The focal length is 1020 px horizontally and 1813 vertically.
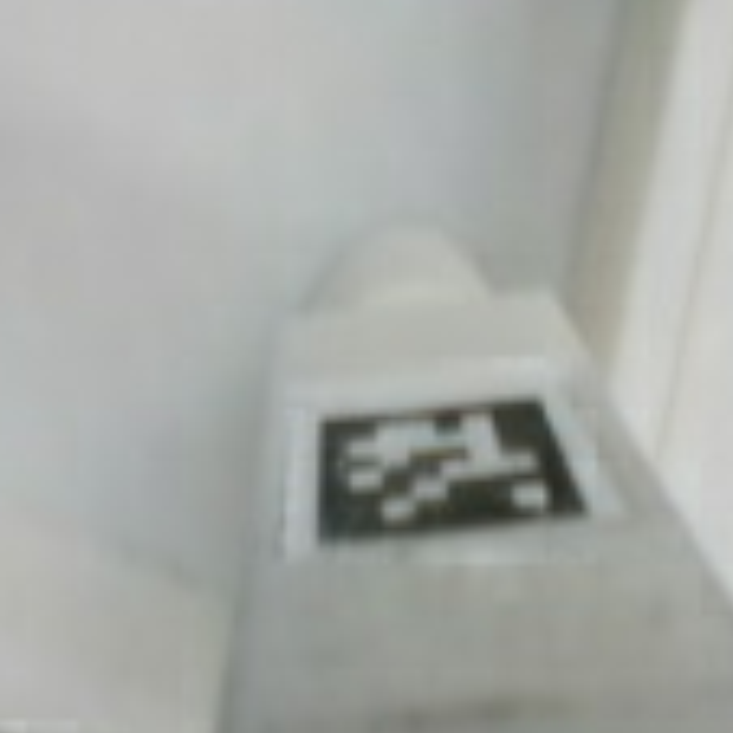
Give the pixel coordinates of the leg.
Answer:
(476, 697)

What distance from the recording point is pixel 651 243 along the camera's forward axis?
0.113 meters

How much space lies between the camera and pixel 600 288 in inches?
4.91

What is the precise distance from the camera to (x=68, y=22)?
13.6 centimetres

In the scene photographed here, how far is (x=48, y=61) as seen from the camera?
0.136 metres

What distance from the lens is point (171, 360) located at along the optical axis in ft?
0.464

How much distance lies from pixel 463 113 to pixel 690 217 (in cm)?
3.5

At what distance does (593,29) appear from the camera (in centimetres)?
13.6

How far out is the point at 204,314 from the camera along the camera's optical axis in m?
0.141

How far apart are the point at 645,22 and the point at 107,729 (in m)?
0.080

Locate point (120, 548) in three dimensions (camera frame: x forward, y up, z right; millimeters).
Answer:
(145, -14, -35)

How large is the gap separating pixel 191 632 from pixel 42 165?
0.040m

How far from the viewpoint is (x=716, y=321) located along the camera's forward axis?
0.374ft

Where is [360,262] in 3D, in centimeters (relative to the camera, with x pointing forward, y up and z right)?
(13.7, 0.8, -0.1)
